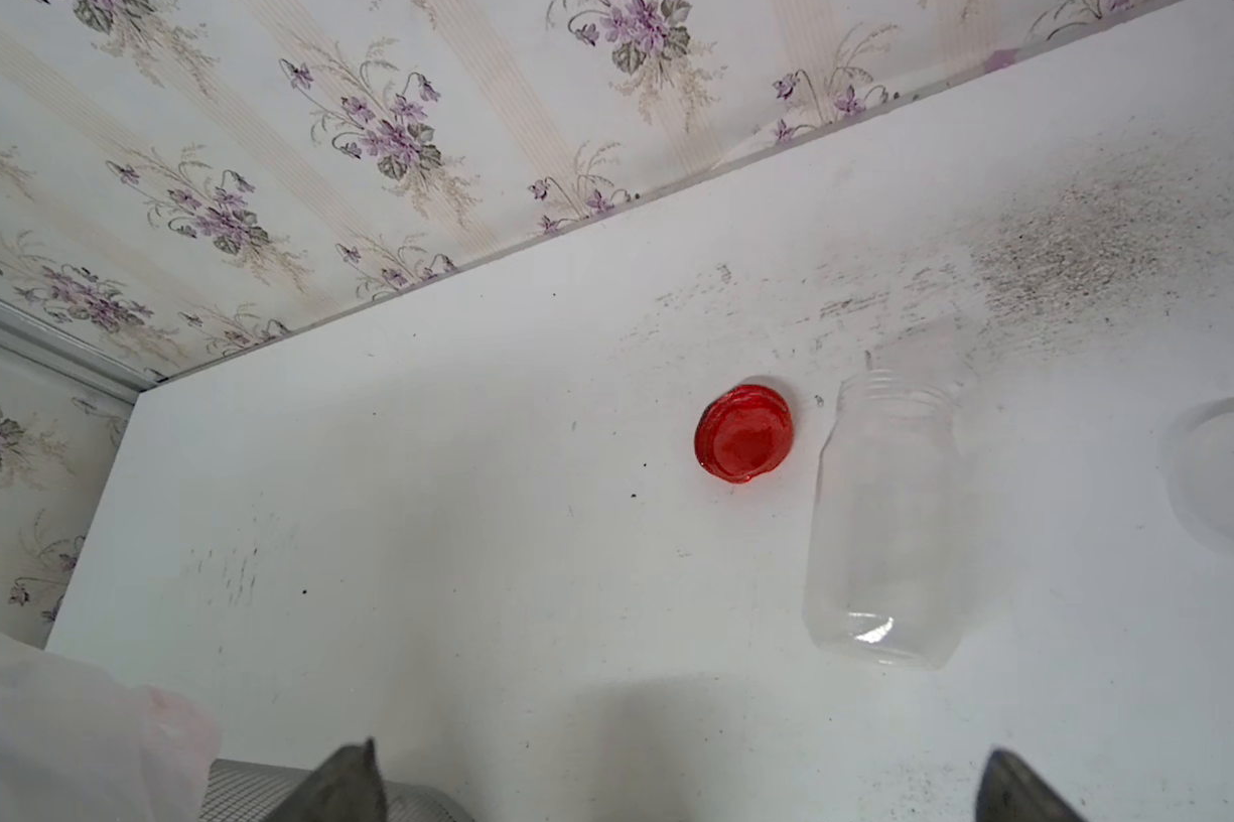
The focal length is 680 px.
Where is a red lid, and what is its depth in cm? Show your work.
Position in the image: (746, 428)
Opposite edges: (697, 456), (789, 410)
Size in the image = sqrt((789 - 697)^2 + (456 - 410)^2) = 103 px
Physical size: about 6.5 cm
Depth = focal length * physical size / size in the image = 680 * 6.5 / 103 = 42.9 cm
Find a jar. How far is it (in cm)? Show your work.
Position in the image: (880, 604)
Opposite edges: (877, 661), (905, 375)
Size in the image = sqrt((905 - 877)^2 + (661 - 375)^2) = 287 px
Physical size: about 15.6 cm
Depth = focal length * physical size / size in the image = 680 * 15.6 / 287 = 37.0 cm
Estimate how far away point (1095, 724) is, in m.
0.31
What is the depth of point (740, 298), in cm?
49.5
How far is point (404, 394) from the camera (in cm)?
61.0
